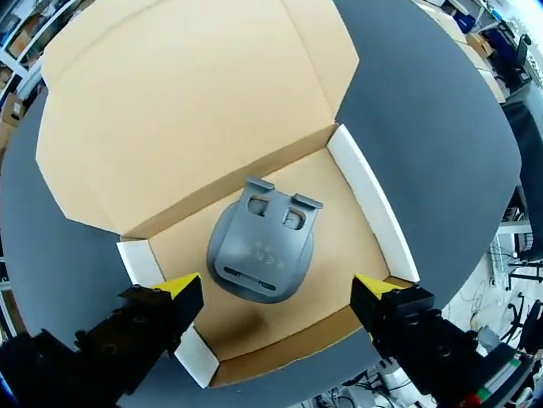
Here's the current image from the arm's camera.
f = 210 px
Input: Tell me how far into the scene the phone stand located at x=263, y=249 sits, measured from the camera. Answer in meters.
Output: 0.14
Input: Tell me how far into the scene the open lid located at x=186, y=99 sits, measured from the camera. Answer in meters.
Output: 0.11
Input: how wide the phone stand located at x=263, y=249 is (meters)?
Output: 0.08
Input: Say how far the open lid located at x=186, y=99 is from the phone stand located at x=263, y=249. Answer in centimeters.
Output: 11
